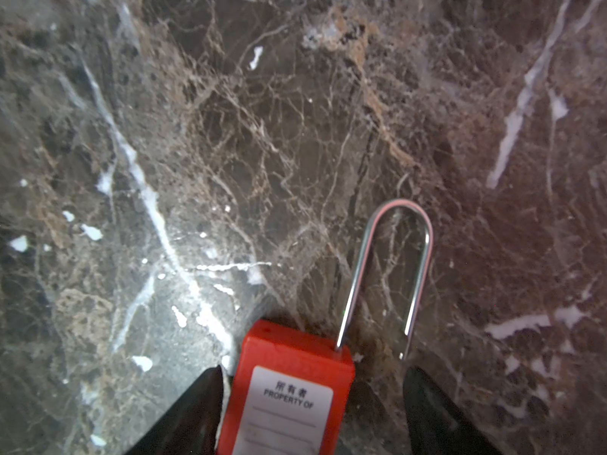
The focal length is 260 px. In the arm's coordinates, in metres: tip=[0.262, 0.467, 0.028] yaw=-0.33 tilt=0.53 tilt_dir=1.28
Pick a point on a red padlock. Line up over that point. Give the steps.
Red padlock: at (295, 372)
Going straight down, the gripper lands at: (308, 380)
Gap right in the picture: about -0.004 m
Gap up in the picture: about 0.007 m
Picture right, in the arm's axes = (cos(yaw), sin(yaw)) = (cos(-0.33), sin(-0.33)) = (0.946, -0.324)
Picture up, in the arm's axes = (-sin(yaw), cos(yaw)) = (0.324, 0.946)
Move = gap right * picture right + gap up * picture up = -0.004 * (0.946, -0.324) + 0.007 * (0.324, 0.946) = (-0.002, 0.008) m
New position = tip + move = (0.262, 0.467) + (-0.002, 0.008) = (0.260, 0.475) m
Distance to move = sqrt((-0.002)^2 + 0.008^2) = 0.008 m
Already lined up (within 0.02 m)? 0.008 < 0.02, so yes
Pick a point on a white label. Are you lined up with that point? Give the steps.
White label: at (288, 405)
Going straight down, the gripper lands at: (308, 380)
Gap right in the picture: about -0.006 m
Gap up in the picture: about -0.003 m
Picture right, in the arm's axes = (cos(yaw), sin(yaw)) = (cos(-0.33), sin(-0.33)) = (0.946, -0.324)
Picture up, in the arm's axes = (-sin(yaw), cos(yaw)) = (0.324, 0.946)
Move = gap right * picture right + gap up * picture up = -0.006 * (0.946, -0.324) + (-0.003) * (0.324, 0.946) = (-0.007, -0.001) m
New position = tip + move = (0.262, 0.467) + (-0.007, -0.001) = (0.255, 0.466) m
Distance to move = sqrt((-0.007)^2 + (-0.001)^2) = 0.007 m
Lined up (within 0.02 m)? 0.007 < 0.02, so yes
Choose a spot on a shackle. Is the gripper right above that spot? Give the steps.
Shackle: at (396, 203)
Going straight down, the gripper lands at: (308, 380)
Gap right in the picture: about 0.036 m
Gap up in the picture: about 0.063 m
Picture right, in the arm's axes = (cos(yaw), sin(yaw)) = (cos(-0.33), sin(-0.33)) = (0.946, -0.324)
Picture up, in the arm's axes = (-sin(yaw), cos(yaw)) = (0.324, 0.946)
Move = gap right * picture right + gap up * picture up = 0.036 * (0.946, -0.324) + 0.063 * (0.324, 0.946) = (0.054, 0.048) m
New position = tip + move = (0.262, 0.467) + (0.054, 0.048) = (0.316, 0.515) m
Distance to move = sqrt(0.054^2 + 0.048^2) = 0.072 m
Lined up (within 0.02 m)? 0.072 >= 0.02, so no
